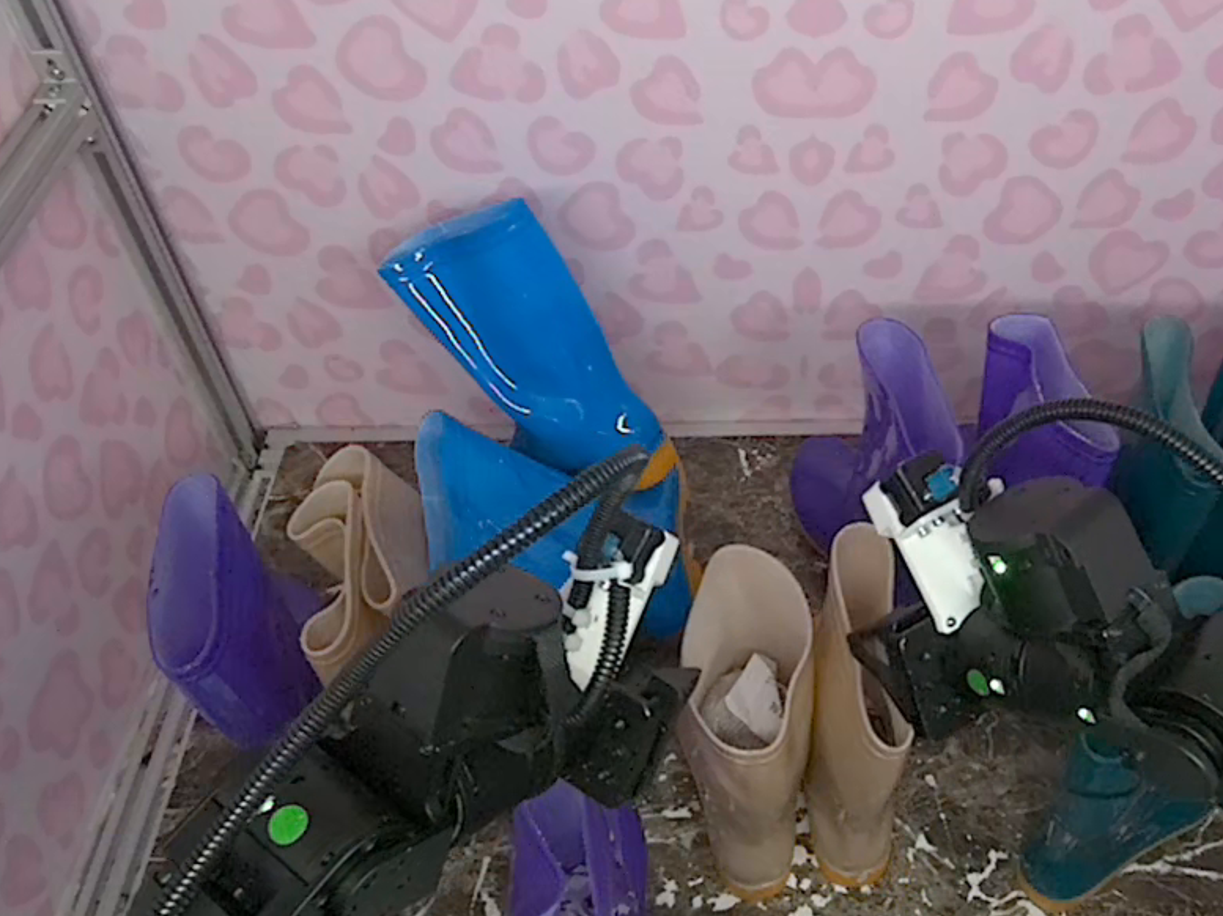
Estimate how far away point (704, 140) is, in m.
1.027
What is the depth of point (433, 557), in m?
0.879
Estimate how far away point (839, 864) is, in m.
0.895
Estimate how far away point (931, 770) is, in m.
0.983
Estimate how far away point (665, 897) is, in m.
0.916
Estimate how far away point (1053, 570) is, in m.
0.529
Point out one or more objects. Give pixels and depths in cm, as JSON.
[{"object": "beige rain boot lying", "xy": [746, 672], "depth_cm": 81.1}, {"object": "aluminium diagonal beam", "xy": [7, 173], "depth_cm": 86.6}]
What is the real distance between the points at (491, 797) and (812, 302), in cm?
74.4
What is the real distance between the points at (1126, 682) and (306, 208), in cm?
85.9
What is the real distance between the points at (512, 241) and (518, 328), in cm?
9.2
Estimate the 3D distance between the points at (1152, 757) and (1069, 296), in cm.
73.3
